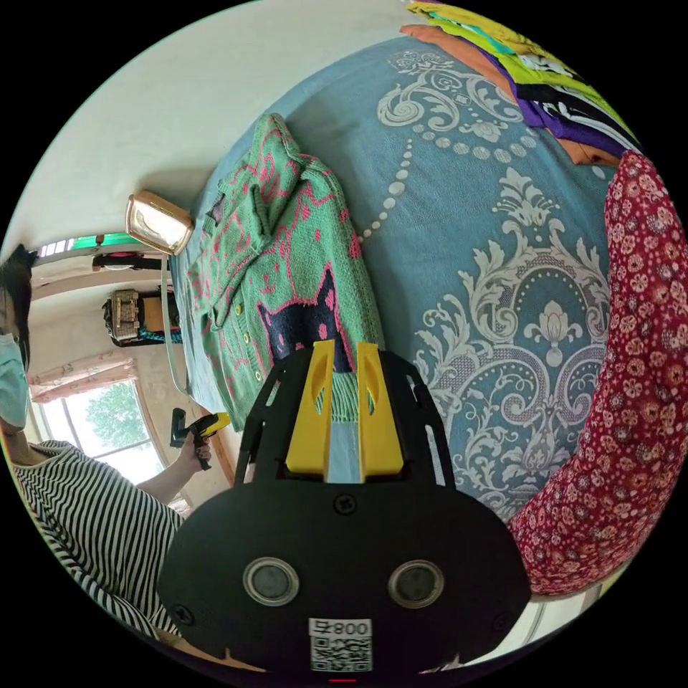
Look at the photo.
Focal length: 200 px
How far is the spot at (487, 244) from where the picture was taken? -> It's roughly 16.5 cm from the lens.
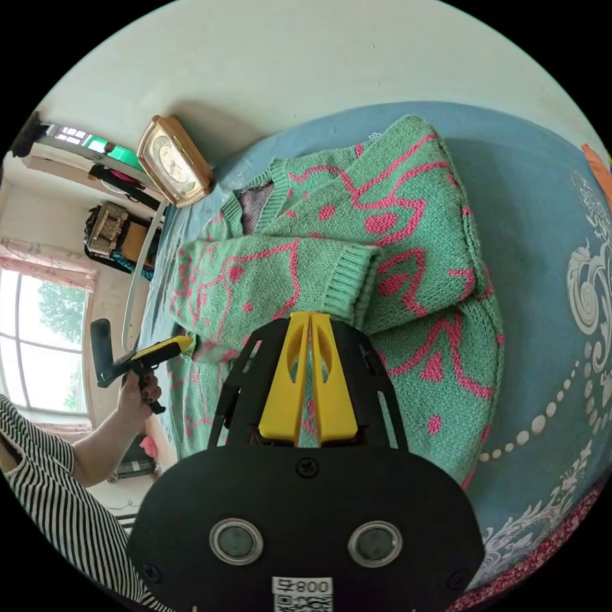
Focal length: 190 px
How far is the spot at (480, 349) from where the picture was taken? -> It's roughly 13.4 cm from the lens.
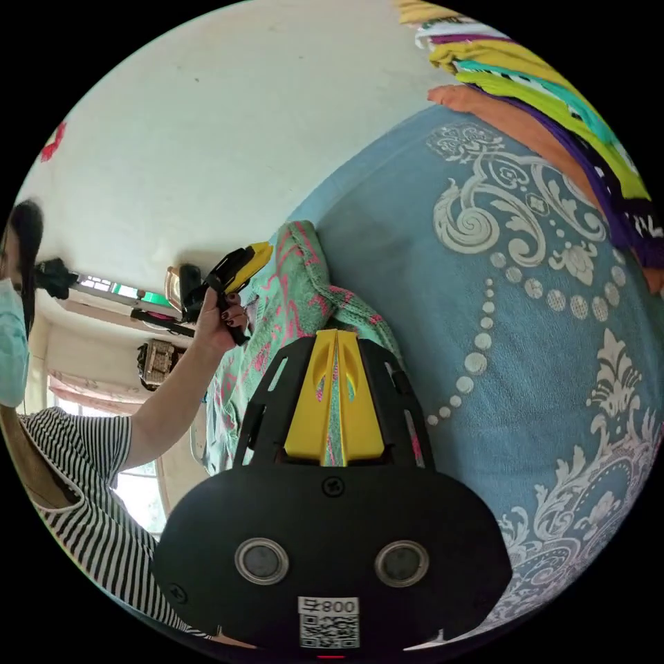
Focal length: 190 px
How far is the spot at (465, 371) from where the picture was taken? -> It's roughly 16.4 cm from the lens.
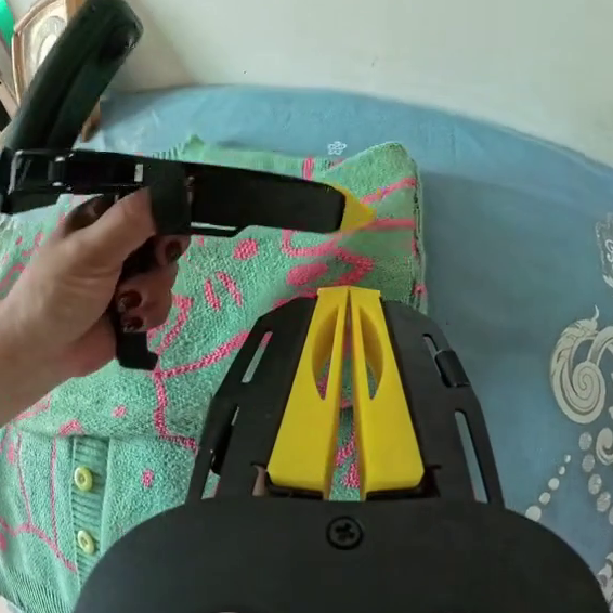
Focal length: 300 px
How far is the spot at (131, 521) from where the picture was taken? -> It's roughly 22.6 cm from the lens.
